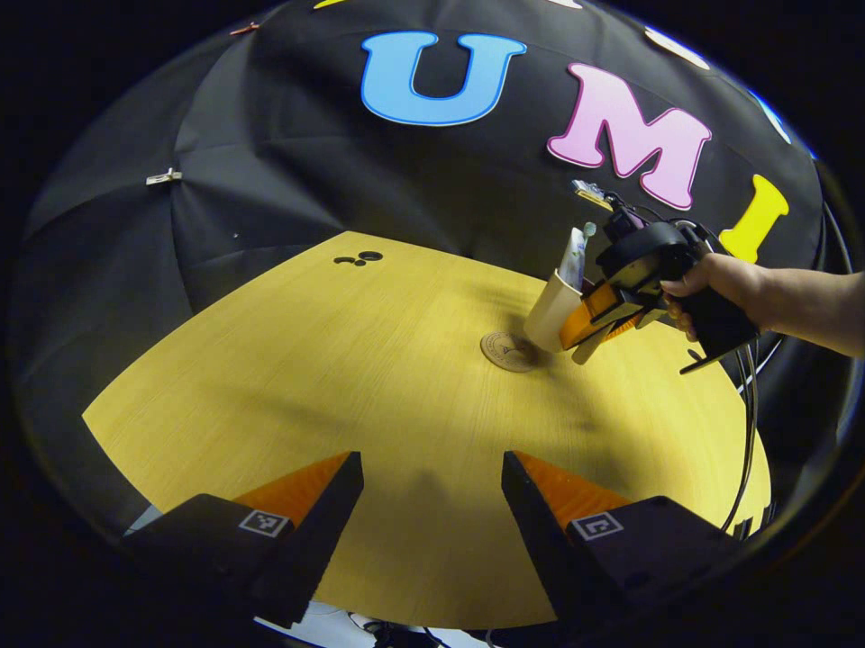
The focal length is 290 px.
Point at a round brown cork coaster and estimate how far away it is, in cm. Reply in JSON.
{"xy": [507, 352], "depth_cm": 40.5}
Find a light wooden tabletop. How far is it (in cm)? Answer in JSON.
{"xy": [366, 386], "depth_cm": 30.8}
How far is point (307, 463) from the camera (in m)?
0.215
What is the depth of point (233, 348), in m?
0.303
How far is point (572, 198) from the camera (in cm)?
48.8
